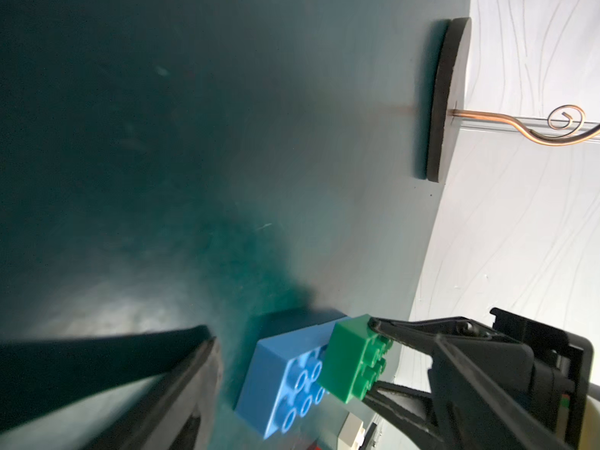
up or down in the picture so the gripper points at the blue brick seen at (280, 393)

down

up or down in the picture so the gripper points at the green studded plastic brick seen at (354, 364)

down

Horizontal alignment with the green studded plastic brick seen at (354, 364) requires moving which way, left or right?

right

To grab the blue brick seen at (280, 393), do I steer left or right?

left

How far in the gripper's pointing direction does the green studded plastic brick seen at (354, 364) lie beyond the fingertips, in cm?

approx. 2.3 centimetres

